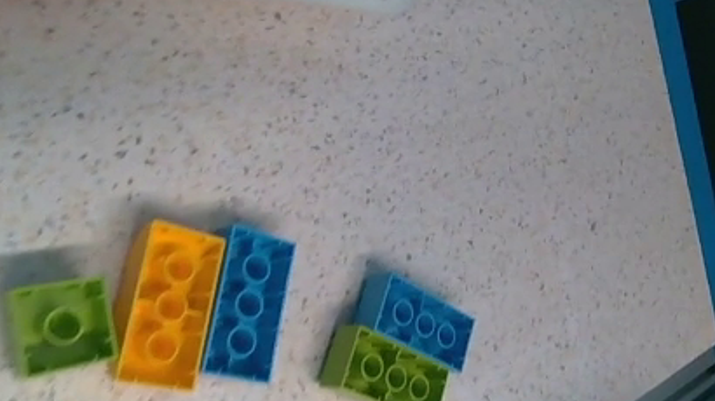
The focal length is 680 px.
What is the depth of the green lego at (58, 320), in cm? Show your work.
Physical size ≈ 3.1 cm
Opposite edges: (51, 283), (68, 367)
Size in the image = √((68 - 51)² + (367 - 283)²) = 86 px
Distance = focal length × physical size / size in the image = 680 × 3.1 / 86 = 24.5 cm
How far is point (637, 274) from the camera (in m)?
0.536
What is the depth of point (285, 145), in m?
0.336
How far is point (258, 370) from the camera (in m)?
0.290
